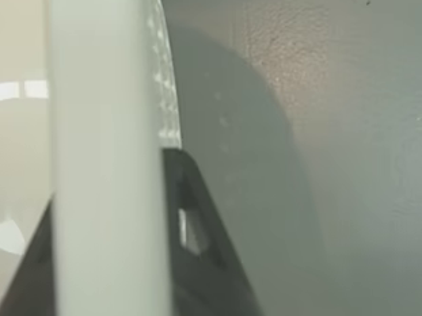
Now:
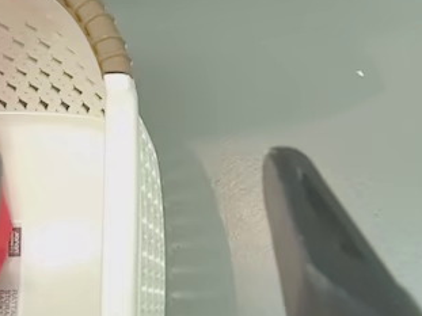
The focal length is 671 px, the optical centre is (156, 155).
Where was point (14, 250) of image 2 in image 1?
out of view
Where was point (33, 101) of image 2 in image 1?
out of view
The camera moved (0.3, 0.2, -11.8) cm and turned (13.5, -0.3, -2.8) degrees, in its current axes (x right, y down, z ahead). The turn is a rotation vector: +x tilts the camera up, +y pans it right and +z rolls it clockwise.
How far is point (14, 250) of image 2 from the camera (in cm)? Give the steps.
Same point in image 1: out of view, so can't triangulate
Depth: about 34.1 cm
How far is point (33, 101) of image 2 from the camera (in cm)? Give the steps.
Same point in image 1: out of view, so can't triangulate
Depth: about 33.4 cm
